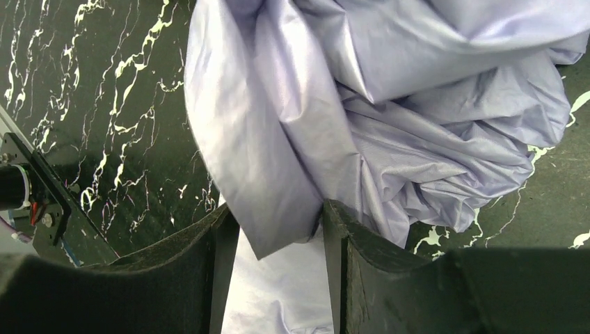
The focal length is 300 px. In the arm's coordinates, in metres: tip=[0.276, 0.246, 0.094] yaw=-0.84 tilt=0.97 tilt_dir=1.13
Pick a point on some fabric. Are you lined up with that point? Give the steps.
Fabric: pixel (376, 104)
Where the gripper would land if lowered vertically: (337, 193)
Offset right in the image ~ 0.047 m
Offset up in the image ~ 0.045 m
Image right, in the arm's axes = (cos(yaw), sin(yaw)) = (cos(-0.84), sin(-0.84)) = (0.667, -0.745)
Image up, in the arm's axes = (-sin(yaw), cos(yaw)) = (0.745, 0.667)
Move = offset right * image right + offset up * image up = 0.047 * (0.667, -0.745) + 0.045 * (0.745, 0.667) = (0.065, -0.005) m
New position = tip + move = (0.276, 0.246) + (0.065, -0.005) = (0.341, 0.241) m
Length of the move = sqrt(0.065**2 + (-0.005)**2) = 0.065 m
Lined up (within 0.02 m)? 0.065 >= 0.02, so no
